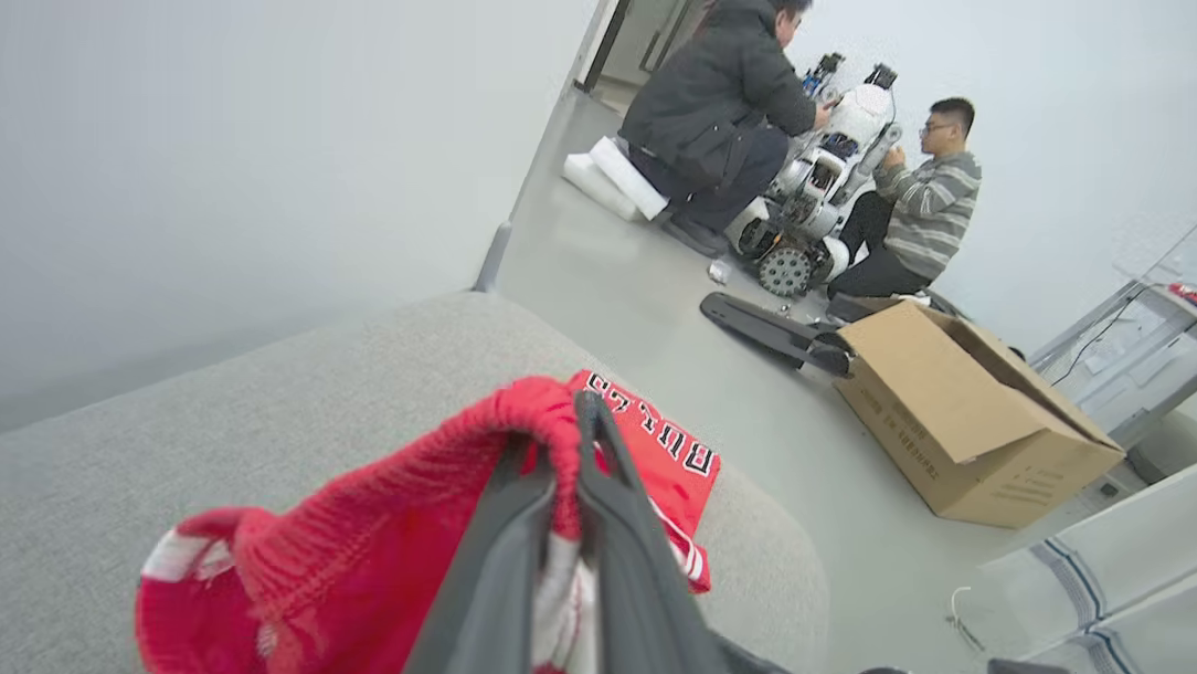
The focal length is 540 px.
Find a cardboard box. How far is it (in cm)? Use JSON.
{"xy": [995, 449], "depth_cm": 154.6}
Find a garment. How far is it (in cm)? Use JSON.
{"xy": [931, 191], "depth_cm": 262.9}
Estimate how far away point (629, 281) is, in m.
2.246
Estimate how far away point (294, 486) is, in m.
0.334
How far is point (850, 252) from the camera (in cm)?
312.8
